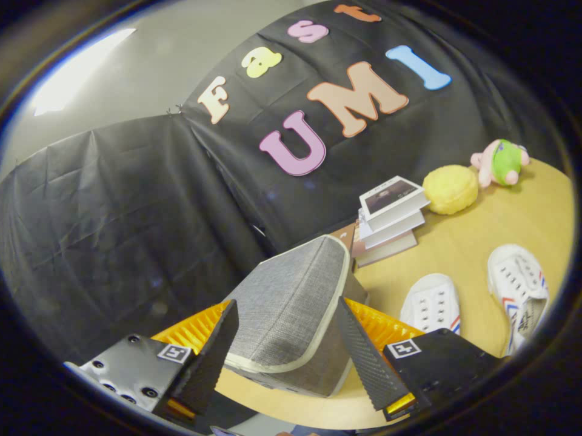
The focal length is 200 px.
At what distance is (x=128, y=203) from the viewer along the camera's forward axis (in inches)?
27.77

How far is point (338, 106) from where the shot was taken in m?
0.775

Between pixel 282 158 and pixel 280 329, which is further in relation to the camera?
pixel 282 158

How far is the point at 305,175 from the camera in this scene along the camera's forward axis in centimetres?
103.0

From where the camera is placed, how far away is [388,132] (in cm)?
74.1

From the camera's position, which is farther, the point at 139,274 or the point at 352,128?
the point at 352,128

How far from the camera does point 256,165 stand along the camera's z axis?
3.717 ft

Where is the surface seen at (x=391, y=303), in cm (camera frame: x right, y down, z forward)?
(19.3, 18.3, 31.0)

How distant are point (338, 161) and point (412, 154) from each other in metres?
0.364

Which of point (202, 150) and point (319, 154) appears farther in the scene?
point (202, 150)

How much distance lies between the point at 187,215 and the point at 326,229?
765mm

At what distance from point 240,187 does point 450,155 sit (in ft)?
3.797

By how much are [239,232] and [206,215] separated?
22.4cm

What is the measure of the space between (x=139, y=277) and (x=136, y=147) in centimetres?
82.6

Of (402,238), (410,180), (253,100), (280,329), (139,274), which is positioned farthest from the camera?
(253,100)

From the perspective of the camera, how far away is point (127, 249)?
2.052 ft

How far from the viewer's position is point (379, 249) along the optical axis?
0.472m

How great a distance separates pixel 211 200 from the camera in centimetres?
110.2

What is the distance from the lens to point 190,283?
79.5 centimetres

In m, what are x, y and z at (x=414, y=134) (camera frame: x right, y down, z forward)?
(0.544, -0.433, 0.683)

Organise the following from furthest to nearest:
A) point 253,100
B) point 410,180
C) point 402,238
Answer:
point 253,100, point 410,180, point 402,238

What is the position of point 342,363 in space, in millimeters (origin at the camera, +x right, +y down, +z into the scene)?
(78, 248, 213)

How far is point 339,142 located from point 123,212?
1.081 metres
